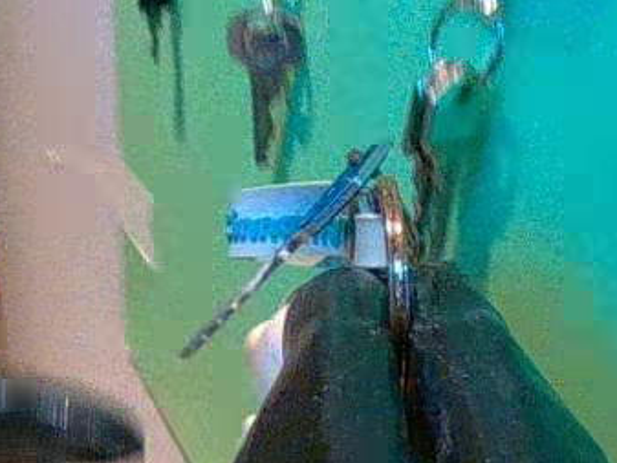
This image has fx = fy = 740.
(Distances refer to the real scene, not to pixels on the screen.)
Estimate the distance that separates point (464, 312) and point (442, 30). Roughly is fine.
Just about 4 in.
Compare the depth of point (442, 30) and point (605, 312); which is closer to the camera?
Point (605, 312) sits closer.
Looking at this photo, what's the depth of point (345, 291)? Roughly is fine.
I'd say 3 in.
